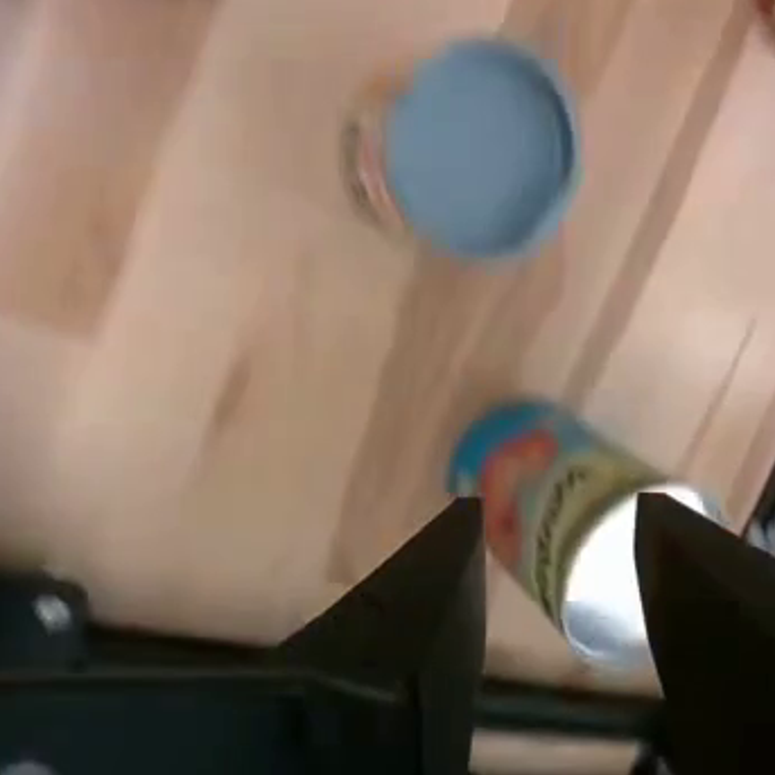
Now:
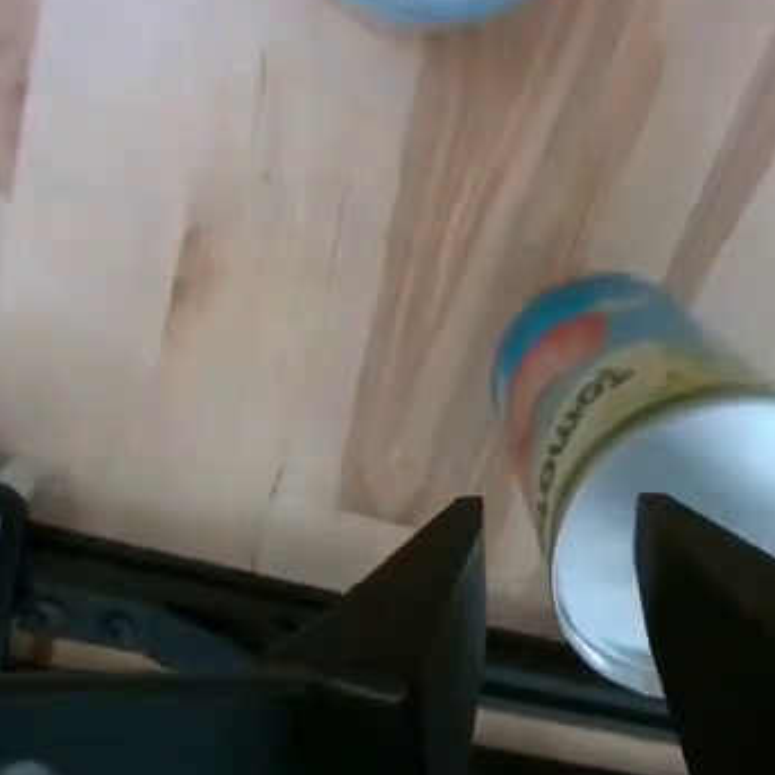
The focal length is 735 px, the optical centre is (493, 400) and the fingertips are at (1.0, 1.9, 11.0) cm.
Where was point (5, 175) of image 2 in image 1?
[94, 324]
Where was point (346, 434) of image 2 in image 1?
[338, 522]
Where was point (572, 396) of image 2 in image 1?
[548, 490]
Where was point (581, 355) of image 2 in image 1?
[543, 461]
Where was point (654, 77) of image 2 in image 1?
[558, 278]
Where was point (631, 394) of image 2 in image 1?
[594, 485]
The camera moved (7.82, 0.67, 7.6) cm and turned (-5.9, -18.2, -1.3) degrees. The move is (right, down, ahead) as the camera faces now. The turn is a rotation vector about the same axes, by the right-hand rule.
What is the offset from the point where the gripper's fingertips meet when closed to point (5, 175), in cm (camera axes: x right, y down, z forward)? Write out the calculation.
In image 1: (94, 324)
Lens distortion: small
Without the rotation = (94, 324) rotated by (5.9, 18.2, 1.3) degrees = (358, 253)
Shift in x = 358 - 5 = 353 px
Pixels from centre = 358 - 493 = -135 px
Depth = (focal length · move right - pixels from centre · move ahead) / shift = (735 · 7.82 - (-135) · 7.6) / 353 = (5747.7 - (-1026)) / 353 = 6773.7 / 353 = 19.2 cm
Right of the camera ≈ -12.9 cm
Down from the camera ≈ -6.0 cm
From the fingertips = (right, down, depth) - fingertips = (-12.9, -6.0, 19.2) - (1.0, 1.9, 11.0) = (-13.9, -7.9, 8.2) cm
Between the fingers? no
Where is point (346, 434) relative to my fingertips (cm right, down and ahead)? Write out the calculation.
In image 1: (338, 522)
Lens distortion: small
Without the rotation = (338, 522) rotated by (5.9, 18.2, 1.3) degrees = (573, 443)
Shift in x = 573 - 346 = 227 px
Pixels from centre = 573 - 493 = 80 px
Depth = (focal length · move right - pixels from centre · move ahead) / shift = (735 · 7.82 - 80 · 7.6) / 227 = (5747.7 - 608) / 227 = 5139.7 / 227 = 22.6 cm
Right of the camera = (x - centre x) · depth / focal length = (346 - 493) · 22.6 / 735 = -4.5 cm
Down from the camera = (y - centre y) · depth / focal length = (434 - 400) · 22.6 / 735 = 1.0 cm
From the fingertips = (right, down, depth) - fingertips = (-4.5, 1.0, 22.6) - (1.0, 1.9, 11.0) = (-5.5, -0.9, 11.6) cm
Between the fingers? no
